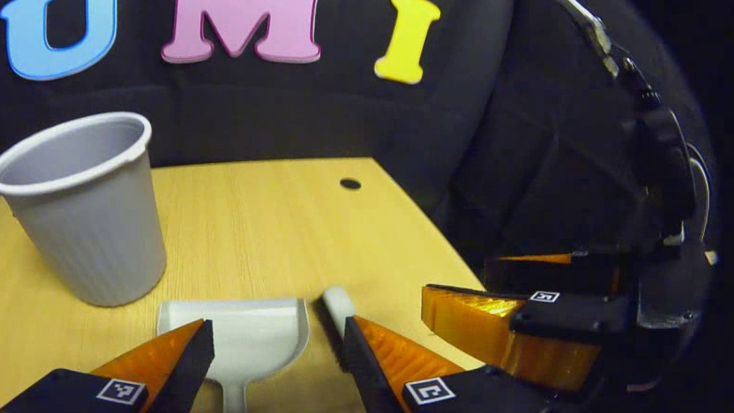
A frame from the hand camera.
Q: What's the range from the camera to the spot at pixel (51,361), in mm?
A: Roughly 130 millimeters from the viewpoint.
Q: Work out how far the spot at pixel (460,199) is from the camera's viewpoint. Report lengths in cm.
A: Looks like 90.5 centimeters.
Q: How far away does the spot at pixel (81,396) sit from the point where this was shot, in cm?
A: I'd say 3.8 centimeters.
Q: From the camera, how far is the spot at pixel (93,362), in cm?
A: 16.0 centimeters.
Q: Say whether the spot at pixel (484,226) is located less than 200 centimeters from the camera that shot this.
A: yes
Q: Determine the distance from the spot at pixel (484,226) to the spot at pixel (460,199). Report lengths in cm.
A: approx 12.9 centimeters
